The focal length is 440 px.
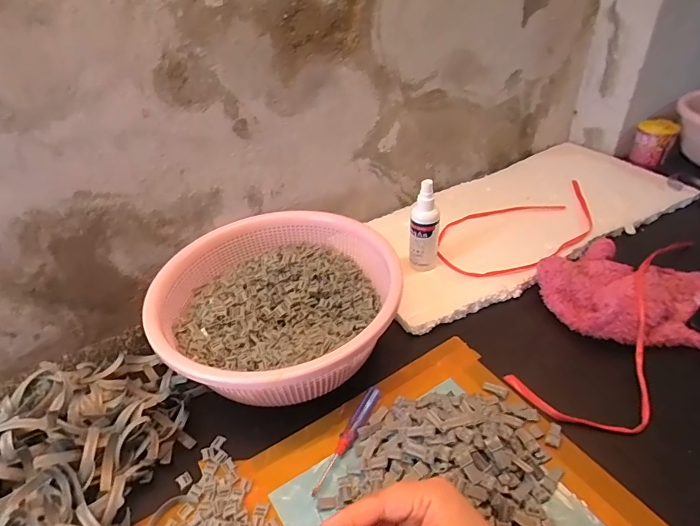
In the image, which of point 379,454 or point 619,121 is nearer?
point 379,454

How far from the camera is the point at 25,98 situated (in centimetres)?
41.2

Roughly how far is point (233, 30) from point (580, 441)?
0.55 metres

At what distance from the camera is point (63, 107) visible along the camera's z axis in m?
0.43

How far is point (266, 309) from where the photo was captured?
0.53 meters

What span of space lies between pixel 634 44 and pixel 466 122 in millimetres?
255

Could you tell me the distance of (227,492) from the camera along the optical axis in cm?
40.2

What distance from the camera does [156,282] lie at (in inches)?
19.37

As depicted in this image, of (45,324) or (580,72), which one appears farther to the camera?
(580,72)

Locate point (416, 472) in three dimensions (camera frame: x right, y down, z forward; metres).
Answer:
(0.057, 0.178, 0.375)

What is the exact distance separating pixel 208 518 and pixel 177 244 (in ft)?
1.06

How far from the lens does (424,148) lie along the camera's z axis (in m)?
0.69

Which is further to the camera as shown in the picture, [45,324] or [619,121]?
[619,121]

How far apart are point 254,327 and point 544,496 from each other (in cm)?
33.1

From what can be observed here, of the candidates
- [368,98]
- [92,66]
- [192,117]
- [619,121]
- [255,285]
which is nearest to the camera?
[92,66]

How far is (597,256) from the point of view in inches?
21.48

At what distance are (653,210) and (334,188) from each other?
44.9 centimetres

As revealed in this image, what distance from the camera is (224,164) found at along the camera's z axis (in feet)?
1.79

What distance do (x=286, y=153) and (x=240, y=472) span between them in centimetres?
38.4

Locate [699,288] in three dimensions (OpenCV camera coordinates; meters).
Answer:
(0.420, 0.031, 0.528)

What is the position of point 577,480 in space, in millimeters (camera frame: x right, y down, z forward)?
(203, 194, 392)

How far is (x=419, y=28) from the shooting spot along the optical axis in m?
0.59

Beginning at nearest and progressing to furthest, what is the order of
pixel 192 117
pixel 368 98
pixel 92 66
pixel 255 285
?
1. pixel 92 66
2. pixel 192 117
3. pixel 255 285
4. pixel 368 98
